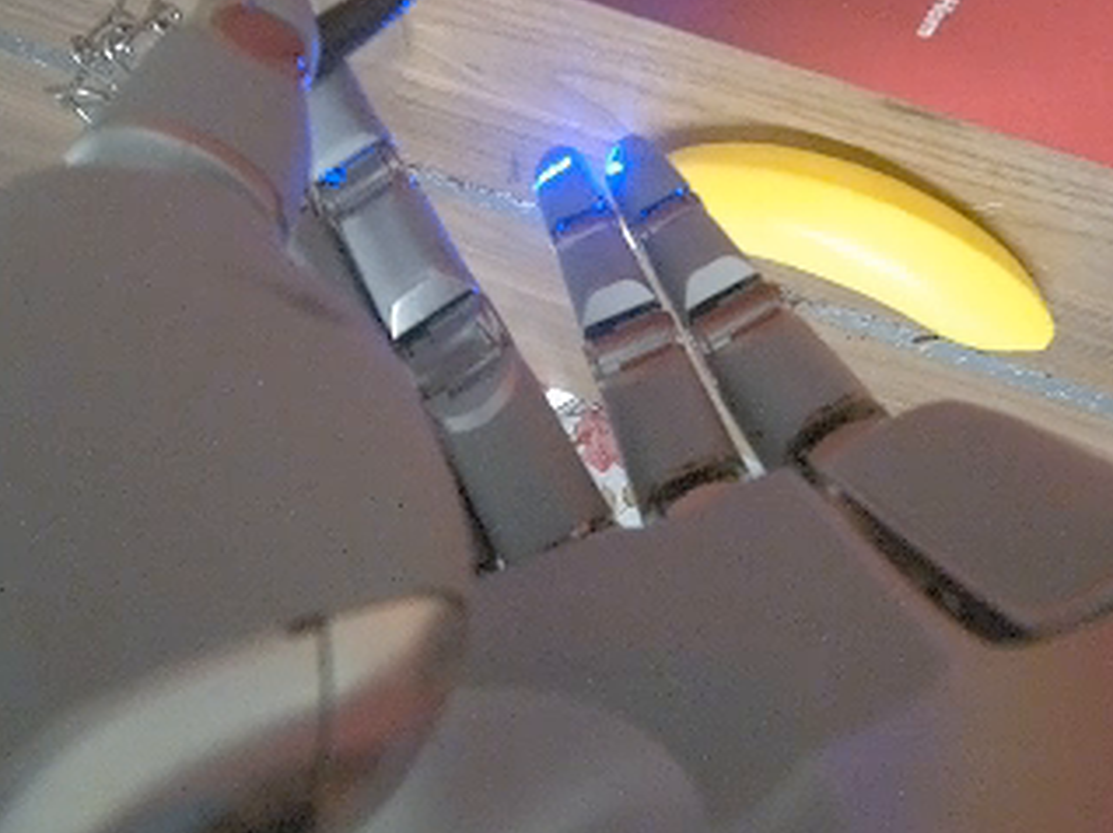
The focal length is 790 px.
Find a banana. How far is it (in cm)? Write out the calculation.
Location: (806, 208)
Edges: (674, 151), (1053, 316)
Size in the image = sqrt((1053 - 674)^2 + (316 - 151)^2) = 413 px
Real size ≈ 14.0 cm
Distance from the camera = focal length * real size / size in the image = 790 * 14.0 / 413 = 26.8 cm
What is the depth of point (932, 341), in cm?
34.7
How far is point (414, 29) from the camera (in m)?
0.279
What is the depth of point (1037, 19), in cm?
15.0
